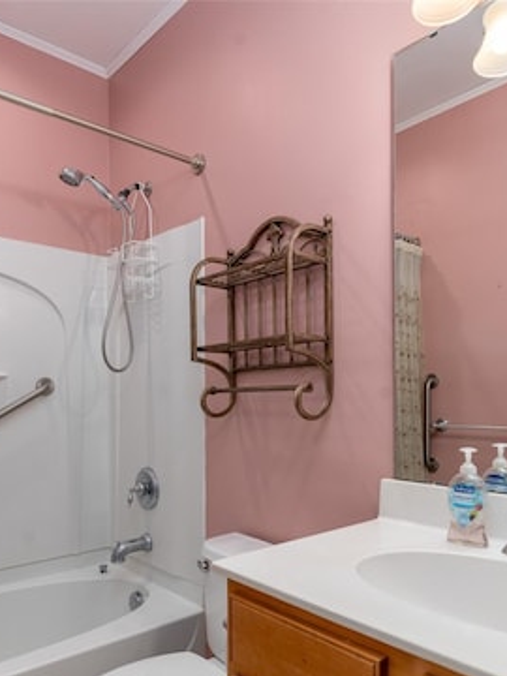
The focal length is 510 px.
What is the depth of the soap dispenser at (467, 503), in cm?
105.8
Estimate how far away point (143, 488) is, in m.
2.12
